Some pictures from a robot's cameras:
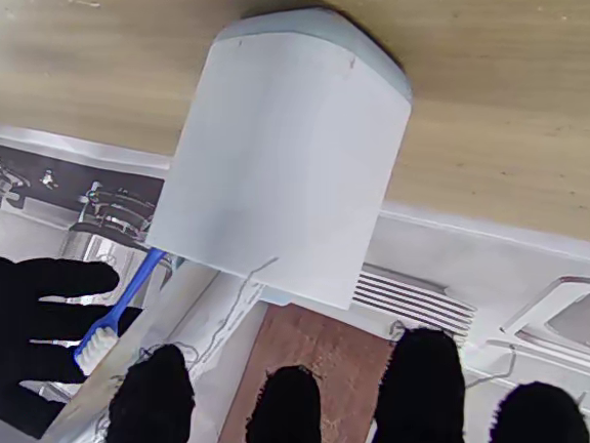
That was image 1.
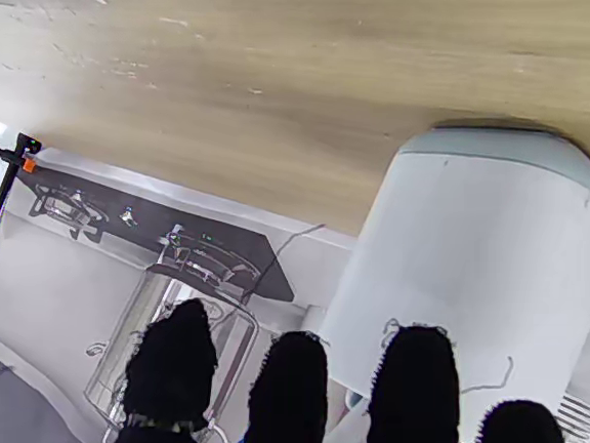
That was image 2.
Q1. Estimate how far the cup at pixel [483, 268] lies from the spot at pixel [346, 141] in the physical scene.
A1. Approximately 13.4 centimeters.

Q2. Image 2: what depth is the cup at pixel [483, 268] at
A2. That's 21.0 centimeters.

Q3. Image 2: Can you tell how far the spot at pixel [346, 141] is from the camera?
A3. Estimated at 32.2 centimeters.

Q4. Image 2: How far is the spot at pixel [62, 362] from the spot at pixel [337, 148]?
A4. Close to 74.7 centimeters.

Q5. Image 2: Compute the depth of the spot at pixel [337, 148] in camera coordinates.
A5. Depth: 34.2 centimeters.

